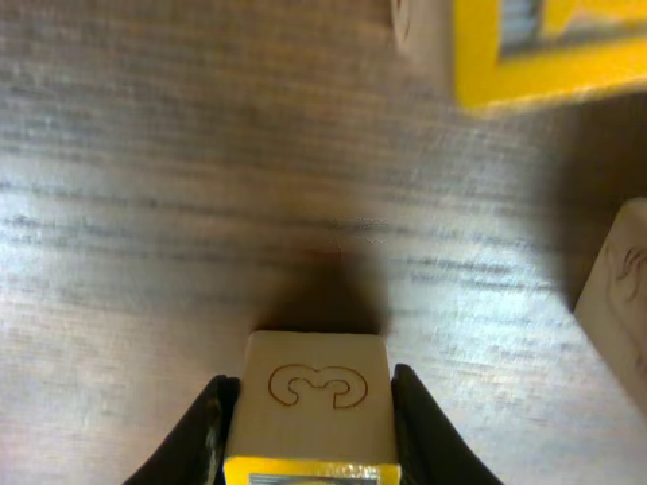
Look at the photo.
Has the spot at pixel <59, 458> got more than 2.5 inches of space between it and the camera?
yes
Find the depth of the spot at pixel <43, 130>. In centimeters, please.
6.9 centimeters
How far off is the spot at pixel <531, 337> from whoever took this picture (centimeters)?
10.1 centimeters
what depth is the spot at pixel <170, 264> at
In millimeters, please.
86 millimeters
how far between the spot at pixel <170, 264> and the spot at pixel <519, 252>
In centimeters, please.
6.9 centimeters
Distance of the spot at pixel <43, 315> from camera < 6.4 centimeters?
no
